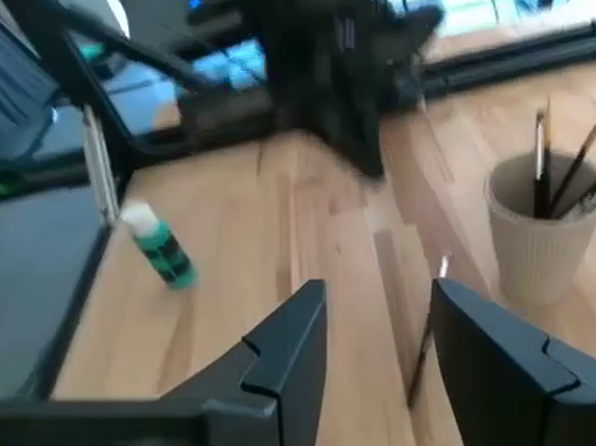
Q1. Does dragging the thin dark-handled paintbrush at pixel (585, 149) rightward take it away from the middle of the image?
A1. yes

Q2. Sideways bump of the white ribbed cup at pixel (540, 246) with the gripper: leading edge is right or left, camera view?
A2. right

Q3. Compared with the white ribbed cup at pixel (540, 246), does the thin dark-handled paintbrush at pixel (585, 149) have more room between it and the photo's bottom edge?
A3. yes

